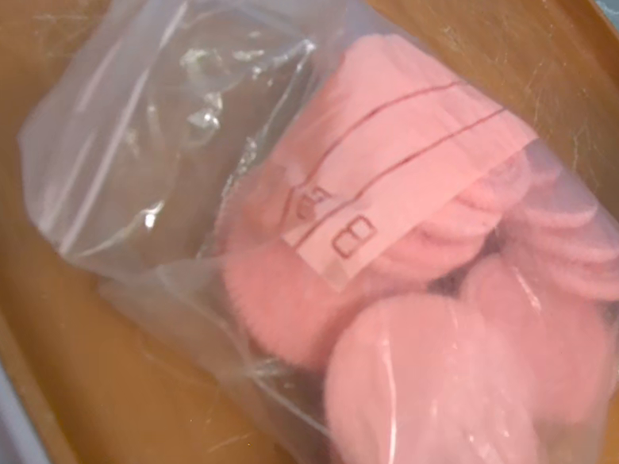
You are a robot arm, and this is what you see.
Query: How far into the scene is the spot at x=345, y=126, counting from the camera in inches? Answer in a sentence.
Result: The estimated depth of the spot at x=345, y=126 from the camera is 4.1 in.
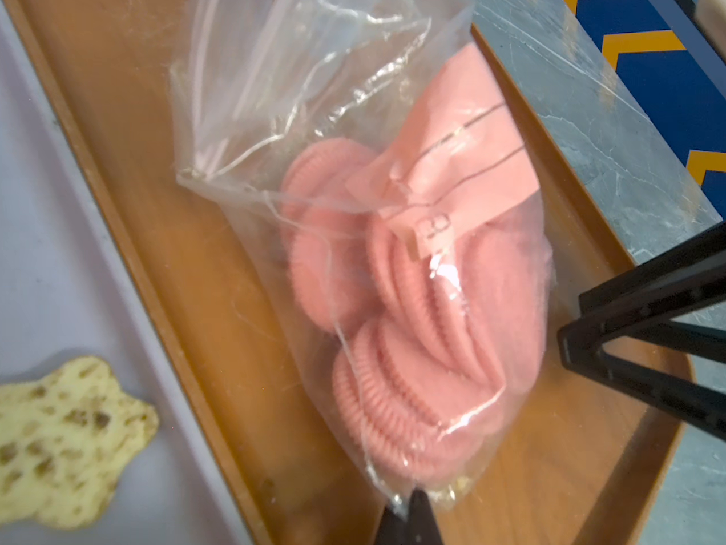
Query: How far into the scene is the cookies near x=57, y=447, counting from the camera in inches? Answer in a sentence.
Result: The estimated depth of the cookies near x=57, y=447 from the camera is 3.2 in.
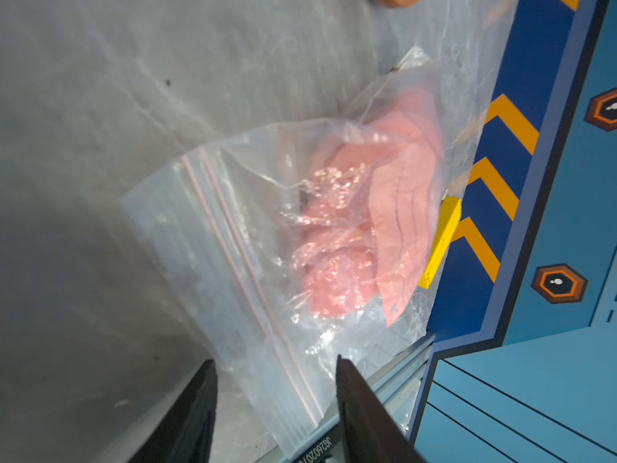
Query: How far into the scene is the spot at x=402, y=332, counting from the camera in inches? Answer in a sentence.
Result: The estimated depth of the spot at x=402, y=332 from the camera is 11.7 in.
